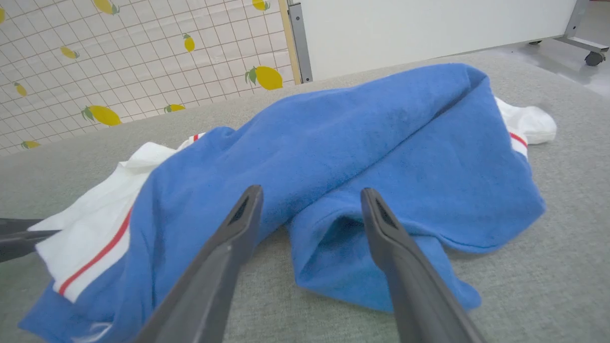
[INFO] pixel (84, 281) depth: 12.7 cm
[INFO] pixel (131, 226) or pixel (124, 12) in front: pixel (131, 226)
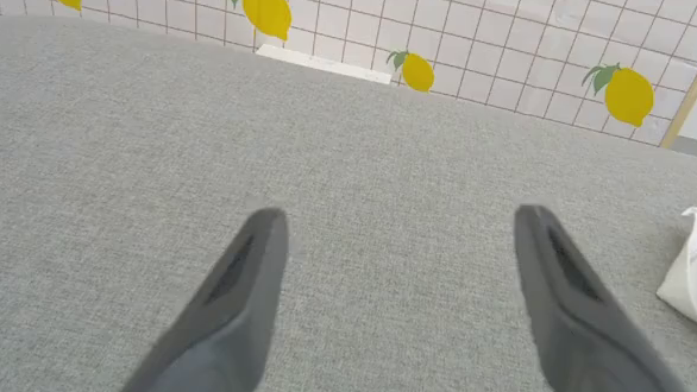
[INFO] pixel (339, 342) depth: 22.0 cm
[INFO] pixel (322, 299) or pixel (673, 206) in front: pixel (322, 299)
